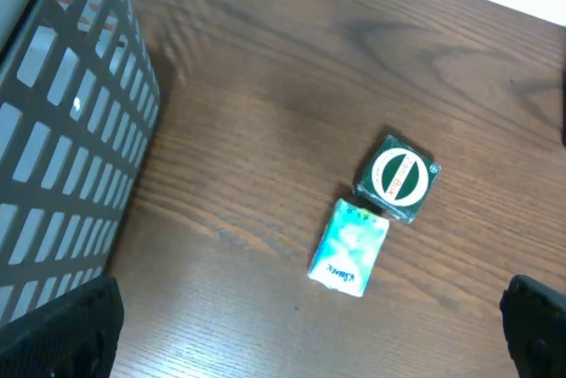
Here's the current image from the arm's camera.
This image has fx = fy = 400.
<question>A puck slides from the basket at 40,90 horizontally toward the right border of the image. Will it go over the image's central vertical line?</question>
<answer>yes</answer>
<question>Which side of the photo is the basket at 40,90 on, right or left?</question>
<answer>left</answer>
